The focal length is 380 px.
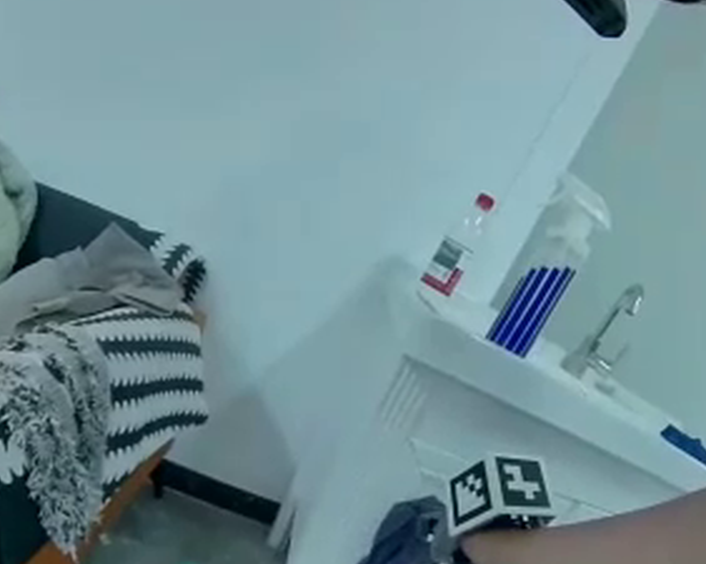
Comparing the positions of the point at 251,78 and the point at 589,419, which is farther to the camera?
the point at 251,78

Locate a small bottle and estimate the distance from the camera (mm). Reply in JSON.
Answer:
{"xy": [449, 249], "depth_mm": 664}

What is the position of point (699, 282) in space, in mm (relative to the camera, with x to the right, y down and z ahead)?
(1141, -82, 976)

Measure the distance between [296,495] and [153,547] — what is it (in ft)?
1.267

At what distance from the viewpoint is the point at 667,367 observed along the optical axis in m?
1.014

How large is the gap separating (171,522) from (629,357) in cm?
146.1

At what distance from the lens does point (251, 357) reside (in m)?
0.882

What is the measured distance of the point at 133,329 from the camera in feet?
1.865

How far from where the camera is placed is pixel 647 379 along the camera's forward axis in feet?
3.357

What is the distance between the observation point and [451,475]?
0.401 meters

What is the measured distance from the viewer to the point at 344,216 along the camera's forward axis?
838 mm

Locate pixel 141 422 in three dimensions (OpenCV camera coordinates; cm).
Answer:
(-32.7, 19.1, 52.4)

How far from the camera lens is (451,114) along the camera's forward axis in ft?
2.634

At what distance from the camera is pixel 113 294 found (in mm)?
644

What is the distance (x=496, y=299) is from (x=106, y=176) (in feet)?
3.080

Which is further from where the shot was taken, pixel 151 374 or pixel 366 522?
pixel 151 374

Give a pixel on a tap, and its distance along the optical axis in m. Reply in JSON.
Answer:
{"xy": [612, 324], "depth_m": 0.756}

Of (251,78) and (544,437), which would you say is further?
(251,78)

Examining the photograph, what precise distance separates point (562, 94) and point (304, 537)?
39.75 inches
